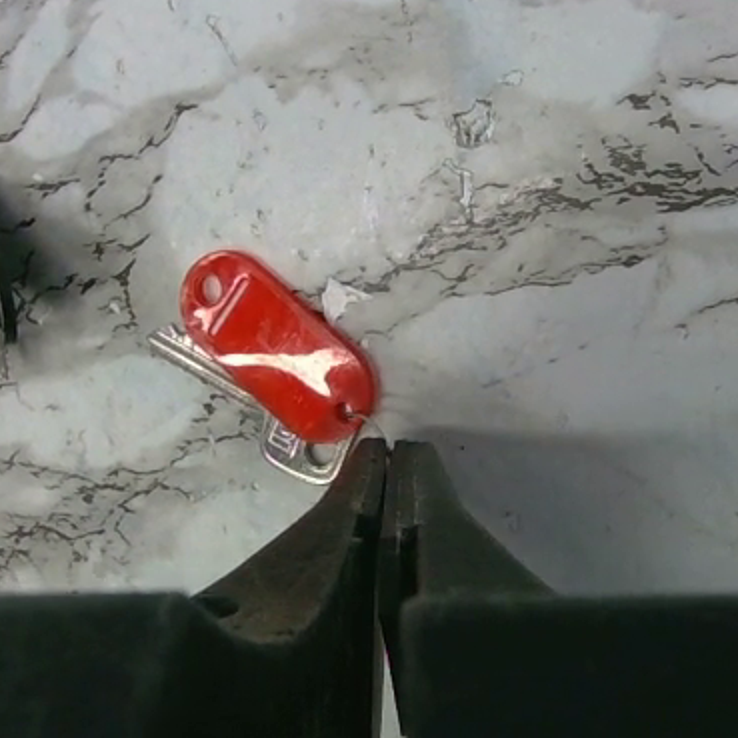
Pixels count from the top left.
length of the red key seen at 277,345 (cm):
5
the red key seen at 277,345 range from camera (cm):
16
